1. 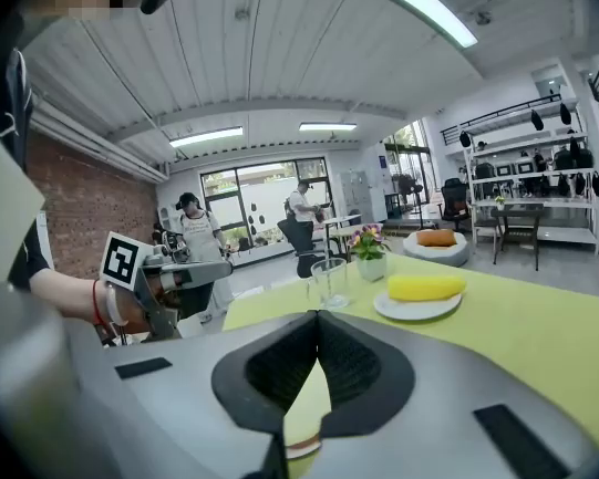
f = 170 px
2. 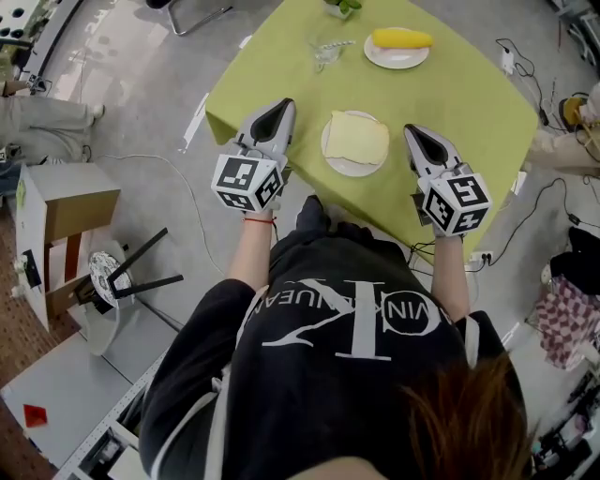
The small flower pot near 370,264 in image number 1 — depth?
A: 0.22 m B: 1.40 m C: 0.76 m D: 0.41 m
D
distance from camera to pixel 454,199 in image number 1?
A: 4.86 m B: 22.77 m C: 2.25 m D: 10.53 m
C
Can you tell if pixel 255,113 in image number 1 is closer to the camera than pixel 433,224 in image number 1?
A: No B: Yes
B
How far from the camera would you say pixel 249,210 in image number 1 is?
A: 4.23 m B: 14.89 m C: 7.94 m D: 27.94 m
A
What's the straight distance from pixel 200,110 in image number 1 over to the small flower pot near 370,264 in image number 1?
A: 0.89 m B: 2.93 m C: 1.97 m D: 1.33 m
B
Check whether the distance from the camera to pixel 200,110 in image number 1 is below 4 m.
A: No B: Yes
B
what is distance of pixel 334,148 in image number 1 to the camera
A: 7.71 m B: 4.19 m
B
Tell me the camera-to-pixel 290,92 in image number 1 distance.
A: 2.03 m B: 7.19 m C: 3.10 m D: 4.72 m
A
